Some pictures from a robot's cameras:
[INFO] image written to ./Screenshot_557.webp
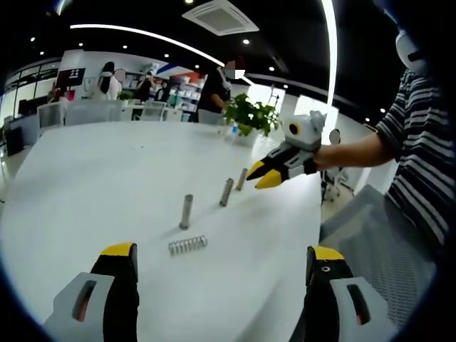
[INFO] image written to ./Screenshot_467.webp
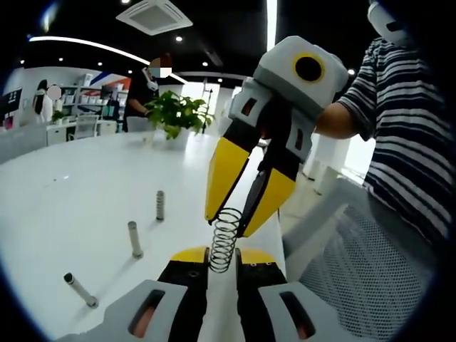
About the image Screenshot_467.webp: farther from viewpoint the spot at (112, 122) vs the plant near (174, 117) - The spot at (112, 122)
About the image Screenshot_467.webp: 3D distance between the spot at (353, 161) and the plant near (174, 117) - 427.2 cm
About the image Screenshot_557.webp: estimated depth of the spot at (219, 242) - 20.9 cm
